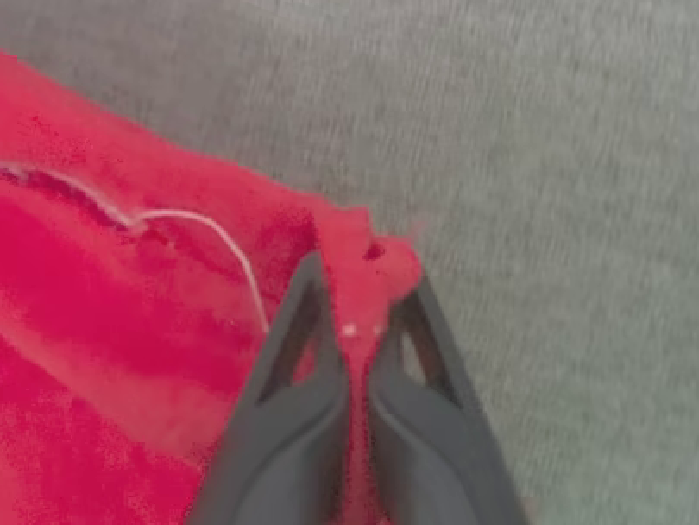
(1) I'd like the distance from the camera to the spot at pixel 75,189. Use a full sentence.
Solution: The camera is separated from the spot at pixel 75,189 by 6.0 inches.
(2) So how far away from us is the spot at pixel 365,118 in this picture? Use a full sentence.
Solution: The spot at pixel 365,118 is at a depth of 6.4 inches.
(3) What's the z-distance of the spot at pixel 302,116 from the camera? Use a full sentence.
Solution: The spot at pixel 302,116 is at a depth of 6.4 inches.
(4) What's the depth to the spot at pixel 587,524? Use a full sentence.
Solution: The spot at pixel 587,524 lies at roughly 6.3 inches from the camera.
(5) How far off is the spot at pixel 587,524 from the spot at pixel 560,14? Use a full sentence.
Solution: The distance separating the spot at pixel 560,14 and the spot at pixel 587,524 is roughly 3.7 inches.
